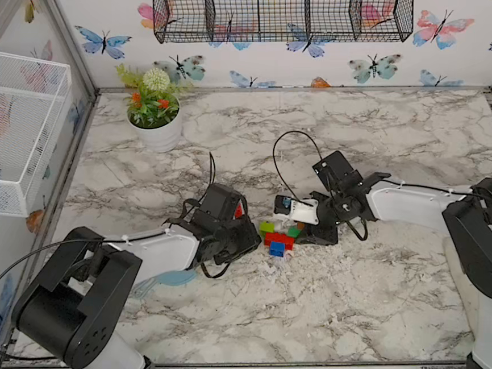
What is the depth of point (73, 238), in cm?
49.5
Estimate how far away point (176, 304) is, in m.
0.861
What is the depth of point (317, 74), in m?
1.254
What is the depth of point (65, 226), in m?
0.990
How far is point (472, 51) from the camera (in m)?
1.172
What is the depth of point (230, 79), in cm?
125.2
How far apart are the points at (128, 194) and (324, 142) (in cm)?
50.3
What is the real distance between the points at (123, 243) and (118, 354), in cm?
17.3
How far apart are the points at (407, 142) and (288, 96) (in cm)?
34.8
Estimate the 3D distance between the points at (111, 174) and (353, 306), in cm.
64.3
